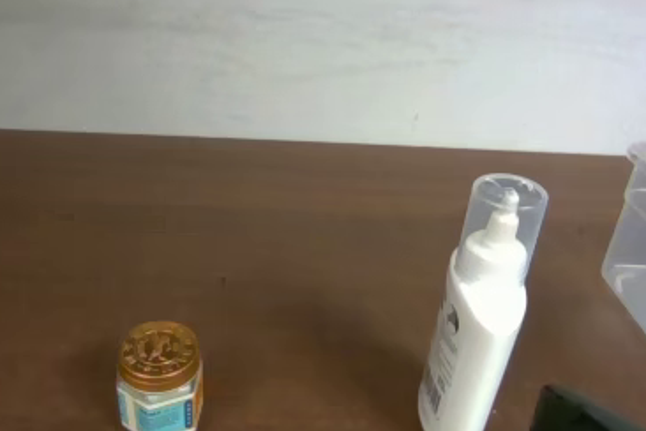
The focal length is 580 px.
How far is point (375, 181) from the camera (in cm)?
55.6
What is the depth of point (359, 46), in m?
0.585
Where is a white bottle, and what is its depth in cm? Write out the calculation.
Pixel: (477, 331)
Opposite edges: (442, 307), (521, 325)
Span in pixels = √((521 - 442)² + (325 - 307)²) = 81 px
Real span ≈ 3.3 cm
Distance from the camera = focal length · real span / span in pixels = 580 · 3.3 / 81 = 23.6 cm
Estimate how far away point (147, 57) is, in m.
0.601
